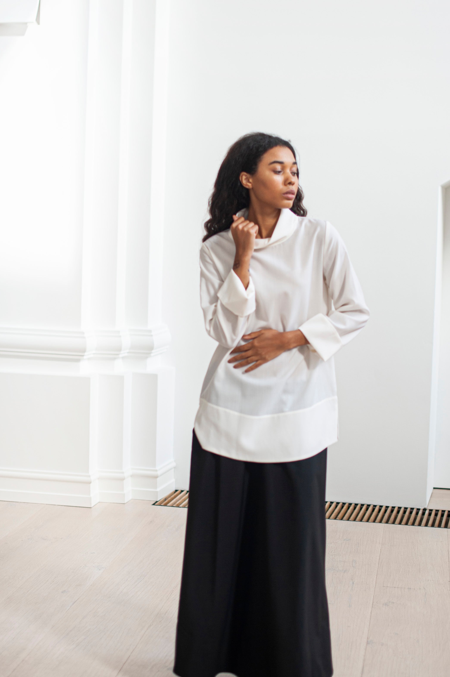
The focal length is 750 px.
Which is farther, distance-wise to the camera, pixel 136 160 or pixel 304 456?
pixel 136 160

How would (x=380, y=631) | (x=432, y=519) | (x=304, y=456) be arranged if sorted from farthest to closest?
(x=432, y=519), (x=380, y=631), (x=304, y=456)

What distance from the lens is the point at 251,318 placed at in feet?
6.64

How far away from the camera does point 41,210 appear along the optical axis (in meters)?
3.91

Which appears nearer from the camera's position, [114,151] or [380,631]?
[380,631]

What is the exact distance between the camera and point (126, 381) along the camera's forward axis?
12.9 ft

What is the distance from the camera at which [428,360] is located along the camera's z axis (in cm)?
389

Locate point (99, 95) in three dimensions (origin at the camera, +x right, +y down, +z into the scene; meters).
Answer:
(-0.65, -1.27, 3.92)

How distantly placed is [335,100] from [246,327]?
2311 millimetres

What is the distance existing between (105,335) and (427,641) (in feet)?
7.19

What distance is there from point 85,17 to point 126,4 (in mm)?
227

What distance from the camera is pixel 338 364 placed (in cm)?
399

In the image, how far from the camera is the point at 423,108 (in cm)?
382

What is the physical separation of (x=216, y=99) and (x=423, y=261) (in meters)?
1.42

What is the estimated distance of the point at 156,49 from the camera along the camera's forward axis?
12.9 feet

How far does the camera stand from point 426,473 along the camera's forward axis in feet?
12.9

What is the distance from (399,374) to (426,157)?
44.7 inches

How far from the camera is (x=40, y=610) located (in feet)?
8.84

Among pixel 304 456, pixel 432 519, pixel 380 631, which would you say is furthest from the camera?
pixel 432 519

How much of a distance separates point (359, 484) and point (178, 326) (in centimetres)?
131

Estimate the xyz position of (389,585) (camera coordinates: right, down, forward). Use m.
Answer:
(0.64, 0.96, 2.92)

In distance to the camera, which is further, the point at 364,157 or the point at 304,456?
the point at 364,157

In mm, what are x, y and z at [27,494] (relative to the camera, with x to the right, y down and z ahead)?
(-1024, 808, 3938)
